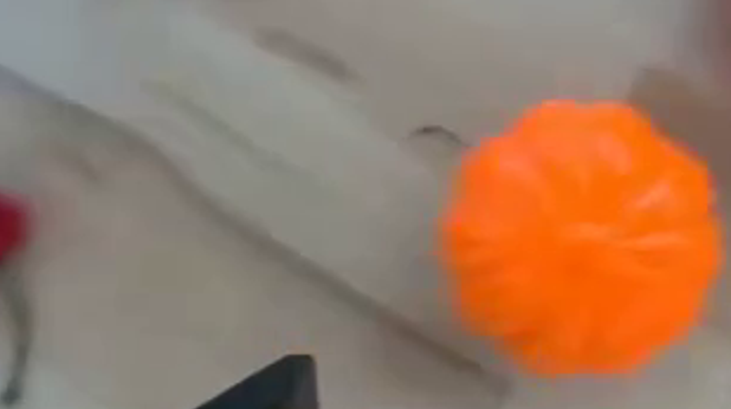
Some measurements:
Q1. To grasp the orange, what opening width is needed?
A1. 1.9 in

